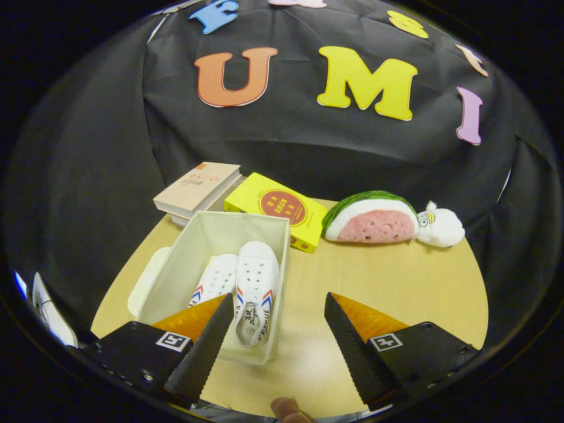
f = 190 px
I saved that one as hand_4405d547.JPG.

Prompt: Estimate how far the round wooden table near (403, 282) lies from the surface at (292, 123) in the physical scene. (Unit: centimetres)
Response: 65.5 centimetres

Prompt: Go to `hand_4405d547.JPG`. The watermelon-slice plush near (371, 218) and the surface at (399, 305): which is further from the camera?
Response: the watermelon-slice plush near (371, 218)

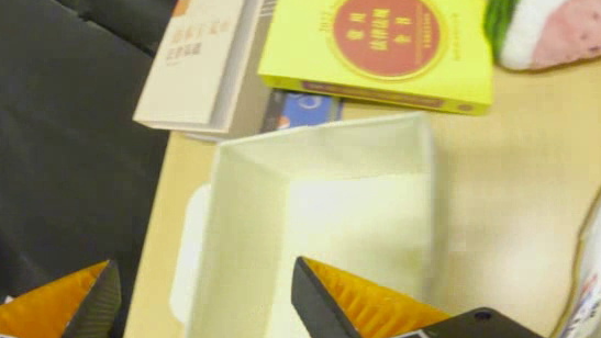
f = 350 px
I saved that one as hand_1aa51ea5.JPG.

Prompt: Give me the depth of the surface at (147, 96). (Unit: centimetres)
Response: 46.0 centimetres

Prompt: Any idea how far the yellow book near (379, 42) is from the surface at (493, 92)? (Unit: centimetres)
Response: 16.1 centimetres

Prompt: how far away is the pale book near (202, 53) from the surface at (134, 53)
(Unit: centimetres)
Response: 48.0 centimetres

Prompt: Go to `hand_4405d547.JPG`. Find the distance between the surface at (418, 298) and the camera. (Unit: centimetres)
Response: 31.9 centimetres

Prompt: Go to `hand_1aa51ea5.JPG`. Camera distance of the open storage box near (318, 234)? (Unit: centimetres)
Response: 42.1 centimetres

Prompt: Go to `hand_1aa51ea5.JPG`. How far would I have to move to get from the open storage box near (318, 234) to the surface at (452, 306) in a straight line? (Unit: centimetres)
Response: 19.5 centimetres

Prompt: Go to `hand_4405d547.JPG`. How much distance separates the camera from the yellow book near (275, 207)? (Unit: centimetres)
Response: 48.9 centimetres

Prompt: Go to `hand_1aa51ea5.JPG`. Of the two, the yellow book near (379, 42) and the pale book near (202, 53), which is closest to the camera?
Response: the yellow book

